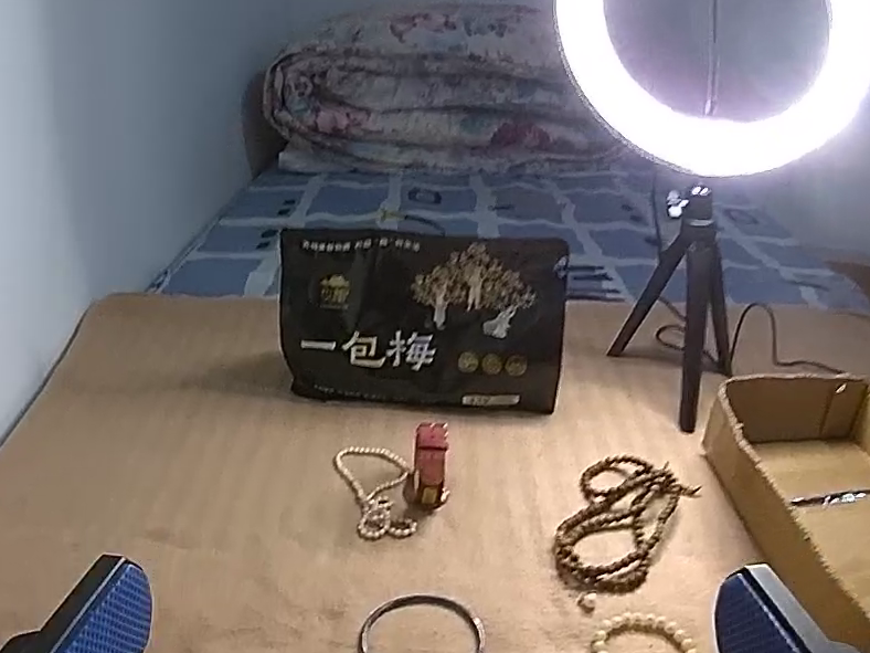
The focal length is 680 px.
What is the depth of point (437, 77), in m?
1.184
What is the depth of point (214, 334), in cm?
67.9
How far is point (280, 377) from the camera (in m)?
0.614
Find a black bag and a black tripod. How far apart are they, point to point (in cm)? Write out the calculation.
Black bag: at (433, 320), depth ≈ 55.5 cm
Black tripod: at (697, 241), depth ≈ 54.0 cm
Offset in the image plane ≈ 23.5 cm
Depth offset = 55.5 − 54.0 = 1.5 cm
Total distance = √(offset in the image plane² + depth offset²) = √(23.5² + 1.5²) = 23.5 cm
